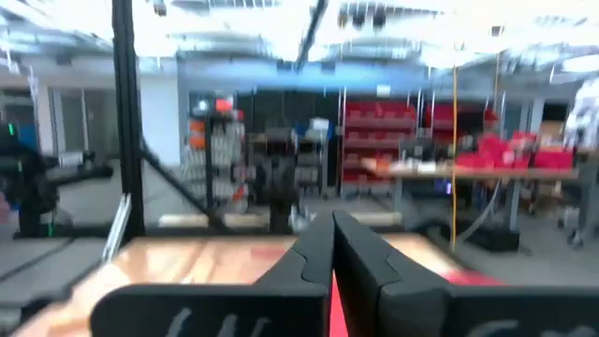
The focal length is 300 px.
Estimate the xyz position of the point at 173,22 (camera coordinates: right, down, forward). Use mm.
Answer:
(-1804, -2092, 4264)

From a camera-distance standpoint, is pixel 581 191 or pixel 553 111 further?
pixel 553 111

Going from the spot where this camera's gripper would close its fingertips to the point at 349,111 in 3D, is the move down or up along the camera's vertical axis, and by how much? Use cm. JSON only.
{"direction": "up", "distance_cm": 79.5}

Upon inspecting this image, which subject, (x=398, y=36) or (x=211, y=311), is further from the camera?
(x=398, y=36)

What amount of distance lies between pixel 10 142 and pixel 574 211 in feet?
15.24

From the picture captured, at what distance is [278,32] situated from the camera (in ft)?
14.25

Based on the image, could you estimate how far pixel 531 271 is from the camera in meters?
2.32

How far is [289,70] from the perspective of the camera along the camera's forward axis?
4.44m

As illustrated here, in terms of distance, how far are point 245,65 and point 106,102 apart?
76.23 inches

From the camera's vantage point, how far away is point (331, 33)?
4068 millimetres

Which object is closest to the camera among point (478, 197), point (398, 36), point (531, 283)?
point (531, 283)

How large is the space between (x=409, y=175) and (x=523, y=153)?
3.354ft

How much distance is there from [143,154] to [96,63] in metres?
4.17

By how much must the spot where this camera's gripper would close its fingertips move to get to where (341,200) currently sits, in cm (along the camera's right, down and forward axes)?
(52.2, 38.2, 389.8)

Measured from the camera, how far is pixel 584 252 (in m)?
2.71

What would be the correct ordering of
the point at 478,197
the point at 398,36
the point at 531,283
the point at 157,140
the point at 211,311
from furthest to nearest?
the point at 157,140 > the point at 398,36 > the point at 478,197 > the point at 531,283 > the point at 211,311

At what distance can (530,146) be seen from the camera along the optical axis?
265.5cm

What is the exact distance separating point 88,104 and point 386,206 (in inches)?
161.33

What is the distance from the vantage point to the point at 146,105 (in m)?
4.53

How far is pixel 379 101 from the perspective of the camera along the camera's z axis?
4.02 meters

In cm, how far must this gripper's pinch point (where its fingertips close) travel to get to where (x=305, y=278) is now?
5.1

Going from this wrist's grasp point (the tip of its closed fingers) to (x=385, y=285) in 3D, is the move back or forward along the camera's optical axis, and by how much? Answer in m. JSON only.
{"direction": "back", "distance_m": 0.052}

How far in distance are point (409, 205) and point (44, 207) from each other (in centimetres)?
327.8

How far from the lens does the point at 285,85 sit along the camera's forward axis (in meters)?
4.46

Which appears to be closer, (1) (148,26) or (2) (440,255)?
(2) (440,255)

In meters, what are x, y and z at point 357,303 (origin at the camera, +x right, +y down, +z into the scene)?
(0.014, 0.032, 0.072)

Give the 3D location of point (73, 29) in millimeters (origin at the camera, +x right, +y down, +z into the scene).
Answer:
(-2856, -1771, 3767)
